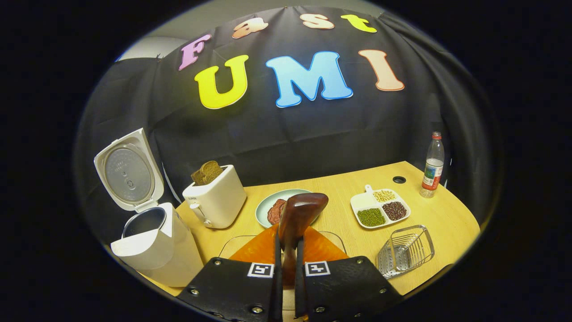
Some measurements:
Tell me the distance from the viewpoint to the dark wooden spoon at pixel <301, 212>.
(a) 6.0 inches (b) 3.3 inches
b
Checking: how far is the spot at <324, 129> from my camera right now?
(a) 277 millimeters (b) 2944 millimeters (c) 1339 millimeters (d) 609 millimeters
d
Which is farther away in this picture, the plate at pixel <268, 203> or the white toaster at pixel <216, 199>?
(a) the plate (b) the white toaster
a
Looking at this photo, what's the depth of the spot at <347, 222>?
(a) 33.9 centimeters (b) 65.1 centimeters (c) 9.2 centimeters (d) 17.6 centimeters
a
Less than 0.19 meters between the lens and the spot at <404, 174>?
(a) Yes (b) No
b
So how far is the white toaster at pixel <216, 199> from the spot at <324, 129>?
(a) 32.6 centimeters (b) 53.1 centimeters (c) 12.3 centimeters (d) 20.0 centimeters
b
